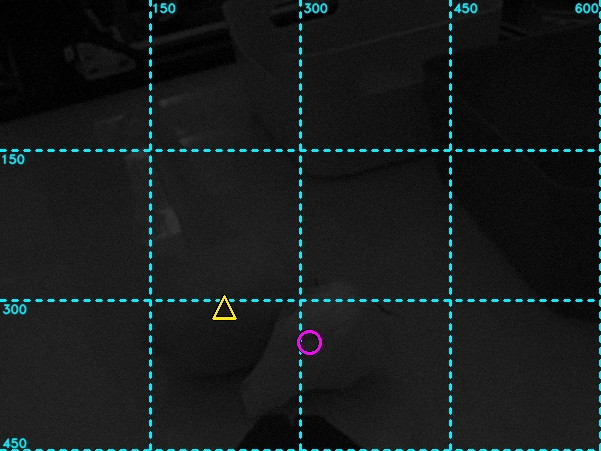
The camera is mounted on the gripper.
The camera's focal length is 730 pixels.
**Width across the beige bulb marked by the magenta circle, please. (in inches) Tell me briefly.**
1.5 in wide.

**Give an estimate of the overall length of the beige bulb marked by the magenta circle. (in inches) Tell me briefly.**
My estimate is 2.2 in.

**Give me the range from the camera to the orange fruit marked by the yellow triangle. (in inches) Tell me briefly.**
Looks like 11.6 in.

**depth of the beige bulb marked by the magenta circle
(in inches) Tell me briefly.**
Its depth is about 11.0 in.

